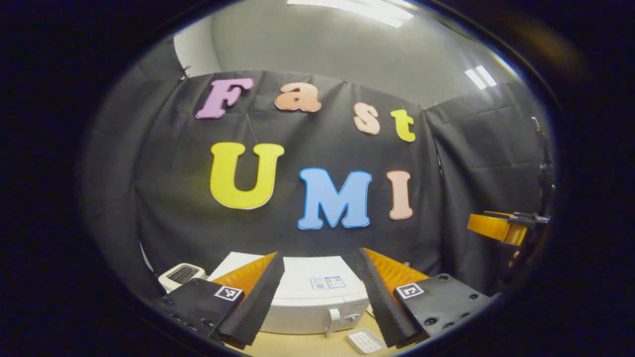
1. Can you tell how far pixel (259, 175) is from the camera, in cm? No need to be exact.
66 centimetres
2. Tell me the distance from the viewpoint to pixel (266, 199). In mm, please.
651 millimetres
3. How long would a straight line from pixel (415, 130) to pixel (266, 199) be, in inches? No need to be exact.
44 inches
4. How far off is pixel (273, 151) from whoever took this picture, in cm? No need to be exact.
70 centimetres
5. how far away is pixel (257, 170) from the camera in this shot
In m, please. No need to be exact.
0.66 metres
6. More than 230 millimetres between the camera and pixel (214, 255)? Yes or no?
yes
